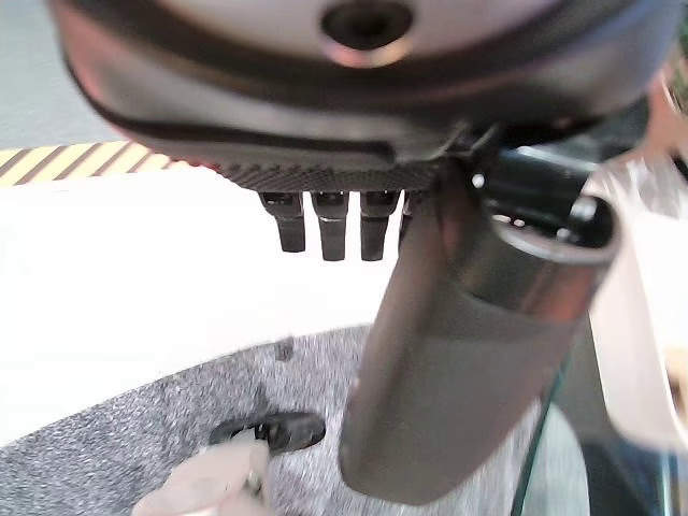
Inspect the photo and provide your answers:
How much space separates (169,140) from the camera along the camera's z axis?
6.1cm

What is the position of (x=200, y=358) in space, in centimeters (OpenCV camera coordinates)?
(-29.1, 16.1, 58.6)

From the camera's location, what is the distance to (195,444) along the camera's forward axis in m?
0.547

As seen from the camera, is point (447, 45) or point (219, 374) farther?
point (219, 374)

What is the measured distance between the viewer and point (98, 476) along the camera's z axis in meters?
0.495

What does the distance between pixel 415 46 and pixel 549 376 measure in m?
0.070

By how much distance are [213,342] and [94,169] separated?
0.446 meters

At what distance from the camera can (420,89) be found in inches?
1.98

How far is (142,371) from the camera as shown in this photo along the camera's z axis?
557mm

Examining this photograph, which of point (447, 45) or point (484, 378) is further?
point (484, 378)

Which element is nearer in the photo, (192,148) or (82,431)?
(192,148)

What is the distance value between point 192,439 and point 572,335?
64.5 centimetres

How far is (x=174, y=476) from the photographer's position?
0.336 meters

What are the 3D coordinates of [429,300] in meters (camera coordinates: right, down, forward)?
(0.014, 0.006, 0.068)

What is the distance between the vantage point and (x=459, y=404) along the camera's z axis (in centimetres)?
7.6

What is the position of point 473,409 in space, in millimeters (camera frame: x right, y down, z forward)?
(26, 32, 75)

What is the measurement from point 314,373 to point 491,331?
0.606 m

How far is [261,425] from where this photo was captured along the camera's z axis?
556 mm

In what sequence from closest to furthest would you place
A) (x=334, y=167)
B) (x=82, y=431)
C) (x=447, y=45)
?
(x=447, y=45), (x=334, y=167), (x=82, y=431)

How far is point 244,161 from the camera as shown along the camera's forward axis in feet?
0.220

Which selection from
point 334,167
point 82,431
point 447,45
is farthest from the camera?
point 82,431

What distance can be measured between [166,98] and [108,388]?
662mm

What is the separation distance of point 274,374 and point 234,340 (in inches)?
3.90
